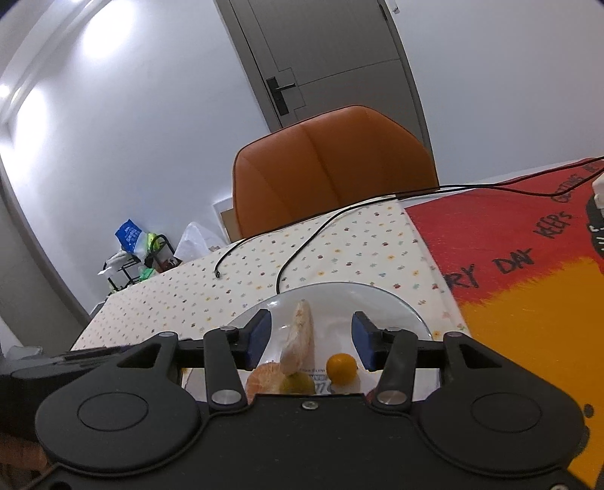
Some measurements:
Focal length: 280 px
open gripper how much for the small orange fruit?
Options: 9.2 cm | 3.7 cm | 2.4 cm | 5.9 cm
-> 2.4 cm
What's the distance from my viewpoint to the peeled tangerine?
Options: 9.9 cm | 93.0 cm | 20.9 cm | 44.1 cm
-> 20.9 cm
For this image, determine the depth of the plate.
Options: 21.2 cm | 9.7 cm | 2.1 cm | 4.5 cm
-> 21.2 cm
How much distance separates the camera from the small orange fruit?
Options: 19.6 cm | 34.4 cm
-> 19.6 cm
